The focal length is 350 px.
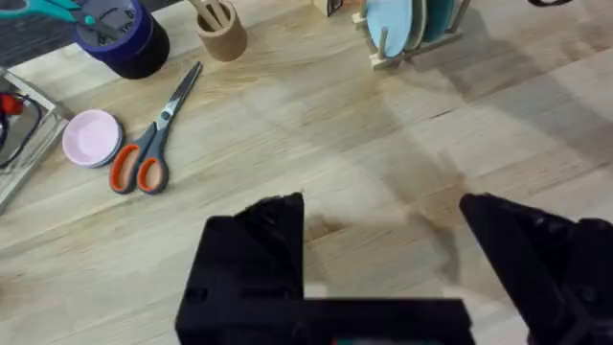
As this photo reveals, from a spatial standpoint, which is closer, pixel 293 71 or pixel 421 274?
pixel 421 274

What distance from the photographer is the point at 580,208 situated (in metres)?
0.408

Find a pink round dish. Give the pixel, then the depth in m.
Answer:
[93, 137], 0.479 m

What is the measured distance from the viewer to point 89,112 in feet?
1.580

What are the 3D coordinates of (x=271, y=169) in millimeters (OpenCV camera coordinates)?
(-42, -9, 456)

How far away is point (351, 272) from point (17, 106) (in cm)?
48.2

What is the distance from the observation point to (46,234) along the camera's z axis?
1.527ft

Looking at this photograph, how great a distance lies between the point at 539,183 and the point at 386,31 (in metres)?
0.259

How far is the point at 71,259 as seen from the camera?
0.454m

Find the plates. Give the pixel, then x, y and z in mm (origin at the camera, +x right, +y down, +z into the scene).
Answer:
(395, 23), at (107, -178, 407)

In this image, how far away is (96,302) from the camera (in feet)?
1.436

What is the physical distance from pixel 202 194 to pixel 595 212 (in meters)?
0.475

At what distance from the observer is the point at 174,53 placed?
512mm

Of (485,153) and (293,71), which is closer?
(485,153)

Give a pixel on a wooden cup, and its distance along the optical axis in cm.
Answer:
[220, 28], 46.8 cm

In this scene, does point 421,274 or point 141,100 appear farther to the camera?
point 141,100

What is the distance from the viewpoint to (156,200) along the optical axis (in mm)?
461

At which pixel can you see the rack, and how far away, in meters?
(385, 61), 0.463 meters

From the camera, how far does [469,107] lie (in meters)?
0.449

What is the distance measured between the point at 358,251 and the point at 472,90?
0.256m

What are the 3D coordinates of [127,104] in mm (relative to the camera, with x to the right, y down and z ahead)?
(-252, -102, 500)

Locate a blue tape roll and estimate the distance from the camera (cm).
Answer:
[119,28], 44.5 cm
